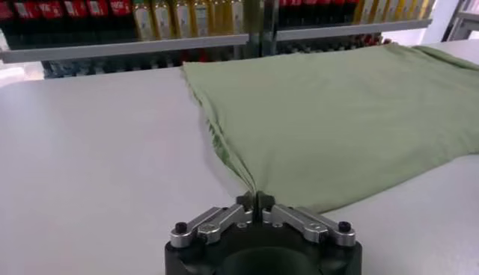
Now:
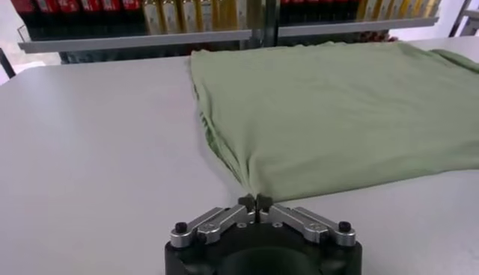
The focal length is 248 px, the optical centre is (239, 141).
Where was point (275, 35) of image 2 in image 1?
[273, 39]
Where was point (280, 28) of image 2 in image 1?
[278, 32]
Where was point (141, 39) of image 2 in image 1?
[132, 45]
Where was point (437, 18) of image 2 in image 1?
[431, 20]
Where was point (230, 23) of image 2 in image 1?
[226, 27]
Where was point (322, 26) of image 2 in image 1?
[319, 29]
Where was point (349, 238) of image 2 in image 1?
on the gripper
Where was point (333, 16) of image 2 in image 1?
[330, 19]
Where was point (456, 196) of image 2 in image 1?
out of view
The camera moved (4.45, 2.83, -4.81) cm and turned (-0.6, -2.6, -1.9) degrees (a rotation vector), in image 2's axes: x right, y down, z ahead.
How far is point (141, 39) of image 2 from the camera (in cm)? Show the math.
In image 1: (132, 45)
Lens distortion: small
Without the rotation = (132, 45) rotated by (0.6, 2.6, 1.9) degrees = (148, 40)
Shift in x = 148 - 141 = 7 px, too small to triangulate
Depth by eye ≈ 97.0 cm
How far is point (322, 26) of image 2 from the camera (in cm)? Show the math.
In image 1: (319, 29)
Lens distortion: small
Without the rotation = (319, 29) rotated by (0.6, 2.6, 1.9) degrees = (336, 27)
Shift in x = 336 - 322 = 14 px
Pixels from centre = 336 - 239 = 97 px
Depth = (focal length × move right - pixels from centre × move ahead) / shift = (248 × 4.45 - 97 × (-4.81)) / 14 = (1103.6 - (-466.57)) / 14 = 1570.17 / 14 = 112.2 cm
